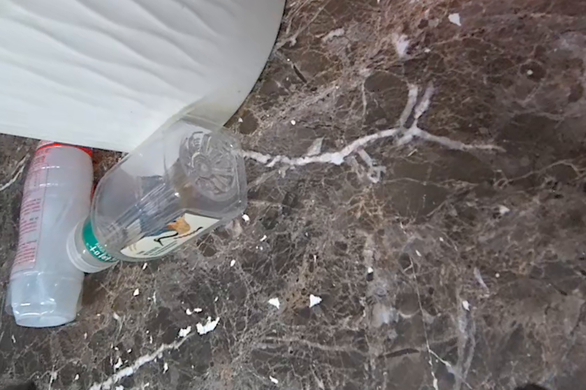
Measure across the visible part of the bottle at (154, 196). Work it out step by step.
Physical size: about 6.4 cm
Edges: (132, 152), (179, 245)
Size in pixels = sqrt((179 - 132)^2 + (245 - 152)^2) = 104 px
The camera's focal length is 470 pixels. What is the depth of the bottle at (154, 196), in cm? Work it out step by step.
Distance = focal length * physical size / size in pixels = 470 * 6.4 / 104 = 28.9 cm
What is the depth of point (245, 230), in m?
0.312
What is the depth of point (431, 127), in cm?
24.8
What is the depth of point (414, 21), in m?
0.267
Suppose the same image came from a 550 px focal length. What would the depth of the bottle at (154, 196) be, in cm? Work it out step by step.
Distance = focal length * physical size / size in pixels = 550 * 6.4 / 104 = 33.8 cm
